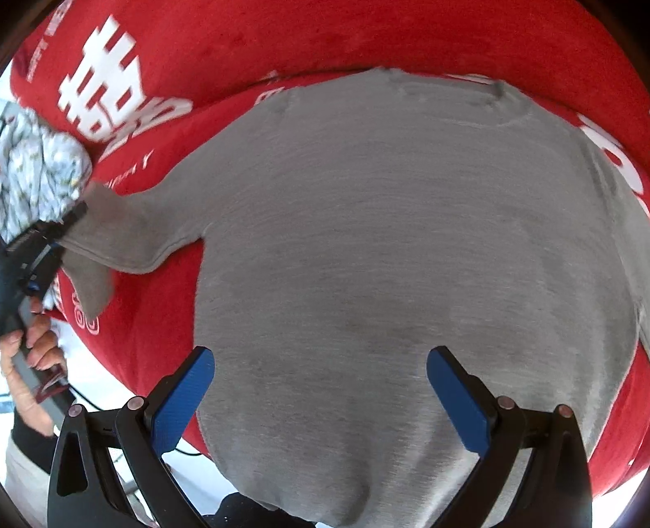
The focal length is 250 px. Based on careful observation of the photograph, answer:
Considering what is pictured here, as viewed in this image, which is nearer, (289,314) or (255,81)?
(289,314)

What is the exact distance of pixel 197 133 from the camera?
0.301 meters

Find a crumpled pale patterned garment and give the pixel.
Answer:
[38,181]

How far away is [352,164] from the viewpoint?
0.672 feet

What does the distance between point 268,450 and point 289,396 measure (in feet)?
0.240

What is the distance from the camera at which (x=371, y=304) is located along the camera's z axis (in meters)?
0.183

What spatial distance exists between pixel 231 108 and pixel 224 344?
0.307m

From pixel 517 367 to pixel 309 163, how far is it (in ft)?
0.813

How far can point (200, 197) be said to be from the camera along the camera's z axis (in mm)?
255

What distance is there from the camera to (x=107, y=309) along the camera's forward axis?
1.029ft

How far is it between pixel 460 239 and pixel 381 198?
0.069 meters

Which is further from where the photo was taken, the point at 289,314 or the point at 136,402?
the point at 289,314

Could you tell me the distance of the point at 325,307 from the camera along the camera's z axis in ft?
0.613

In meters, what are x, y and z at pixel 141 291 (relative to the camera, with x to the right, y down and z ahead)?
(-0.250, 0.034, 0.280)

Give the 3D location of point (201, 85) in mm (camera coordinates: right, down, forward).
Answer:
(-184, -274, 280)

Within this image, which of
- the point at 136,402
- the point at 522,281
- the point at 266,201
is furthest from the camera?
the point at 266,201

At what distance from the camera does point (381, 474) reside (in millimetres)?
155

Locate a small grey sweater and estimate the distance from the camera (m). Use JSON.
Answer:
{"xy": [400, 243], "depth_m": 0.183}

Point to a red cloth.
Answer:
(326, 38)

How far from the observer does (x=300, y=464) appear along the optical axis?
17.8cm
